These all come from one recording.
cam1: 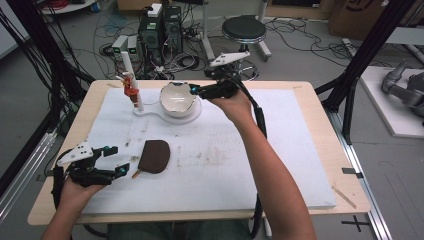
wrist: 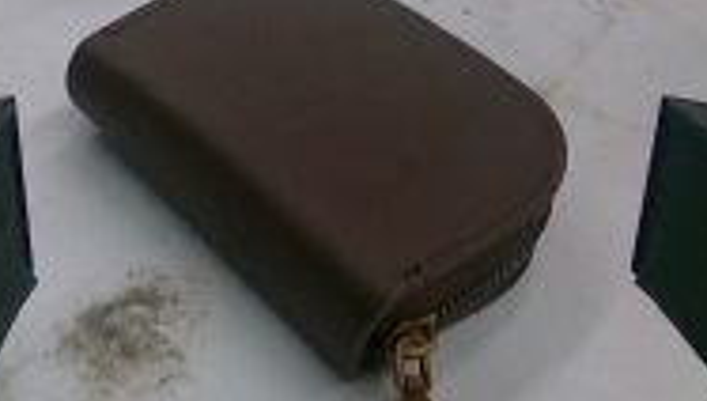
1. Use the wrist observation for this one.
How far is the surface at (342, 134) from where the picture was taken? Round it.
~18 cm
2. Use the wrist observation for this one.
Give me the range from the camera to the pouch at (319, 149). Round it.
~18 cm
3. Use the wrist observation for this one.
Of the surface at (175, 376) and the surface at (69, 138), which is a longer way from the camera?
The surface at (69, 138)
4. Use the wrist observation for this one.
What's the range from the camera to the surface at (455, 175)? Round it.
~18 cm
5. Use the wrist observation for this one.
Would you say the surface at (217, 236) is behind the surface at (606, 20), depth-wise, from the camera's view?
Nope
